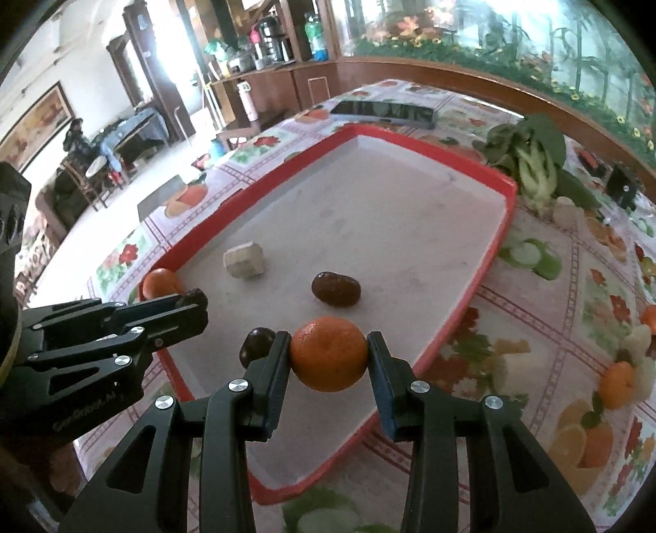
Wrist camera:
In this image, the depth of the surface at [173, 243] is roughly 23.7 cm.
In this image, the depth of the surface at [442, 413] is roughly 6.2 cm.
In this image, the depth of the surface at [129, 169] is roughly 256.8 cm.
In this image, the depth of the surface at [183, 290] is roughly 19.1 cm.
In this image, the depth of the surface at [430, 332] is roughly 14.6 cm.
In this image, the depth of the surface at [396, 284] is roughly 16.9 cm.
